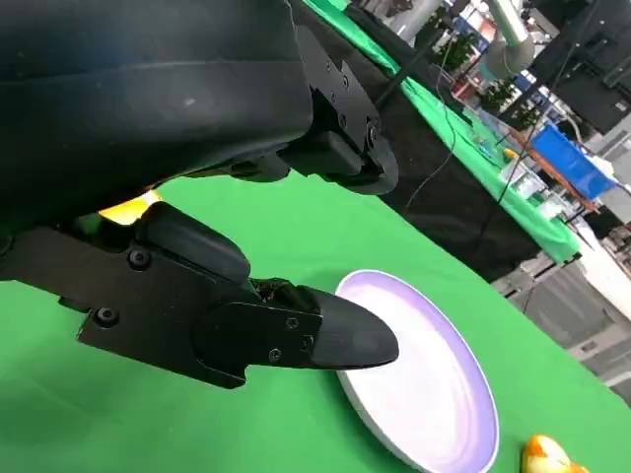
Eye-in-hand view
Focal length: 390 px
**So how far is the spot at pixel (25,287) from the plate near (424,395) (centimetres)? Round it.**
32

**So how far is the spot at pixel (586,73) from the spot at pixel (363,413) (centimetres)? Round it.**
259

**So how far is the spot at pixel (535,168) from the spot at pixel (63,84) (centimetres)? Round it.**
122

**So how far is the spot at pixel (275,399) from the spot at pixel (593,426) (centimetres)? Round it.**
52

